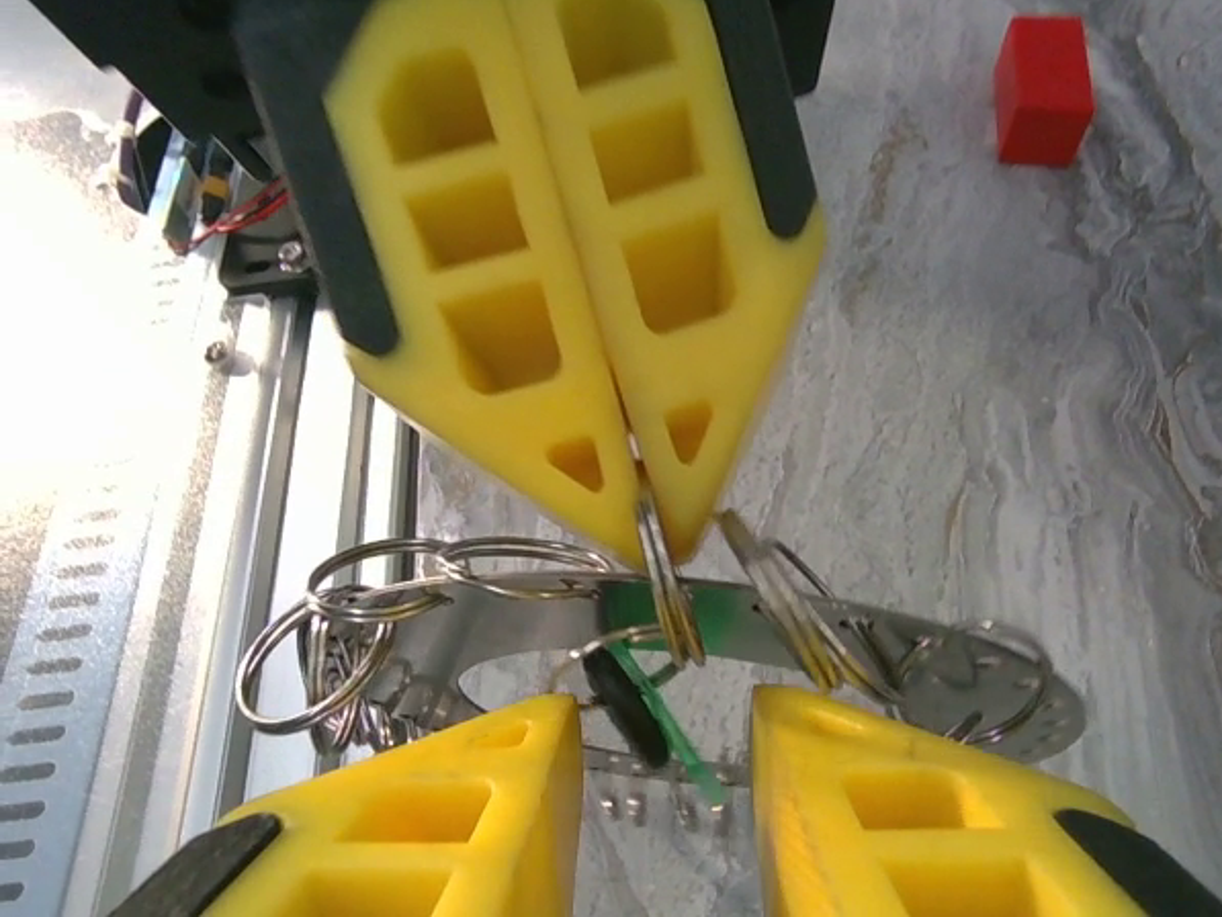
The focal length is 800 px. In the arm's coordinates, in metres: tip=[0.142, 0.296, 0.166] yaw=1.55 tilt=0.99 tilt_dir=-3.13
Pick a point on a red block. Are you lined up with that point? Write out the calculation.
Red block: pixel (1044, 76)
Where the gripper would land if lowered straight down: (695, 837)
Gap right in the picture ≈ 0.152 m
Gap up in the picture ≈ 0.268 m
Picture right, in the arm's axes = (cos(yaw), sin(yaw)) = (cos(1.55), sin(1.55)) = (0.021, 1.000)
Picture up, in the arm's axes = (-sin(yaw), cos(yaw)) = (-1.000, 0.021)
Move = gap right * picture right + gap up * picture up = 0.152 * (0.021, 1.000) + 0.268 * (-1.000, 0.021) = (-0.265, 0.158) m
New position = tip + move = (0.142, 0.296) + (-0.265, 0.158) = (-0.123, 0.454) m
Length of the move = sqrt((-0.265)^2 + 0.158^2) = 0.309 m
Lined up (within 0.02 m)? 0.309 >= 0.02, so no
